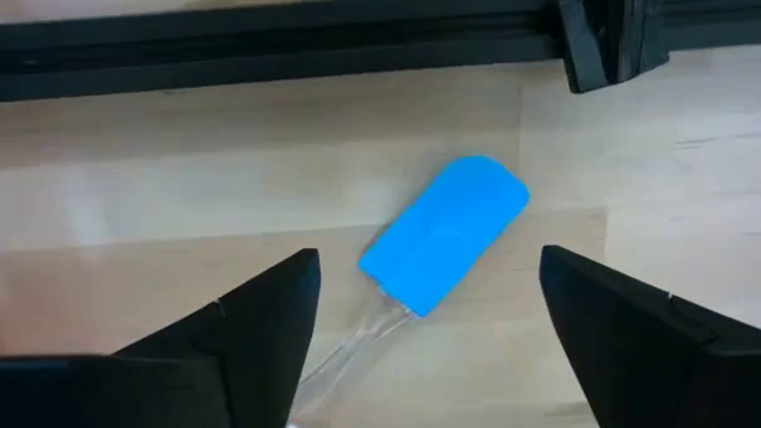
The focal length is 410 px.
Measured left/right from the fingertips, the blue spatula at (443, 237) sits 0.5 cm right.
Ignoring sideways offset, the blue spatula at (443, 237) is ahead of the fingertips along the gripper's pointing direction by 3.8 cm.
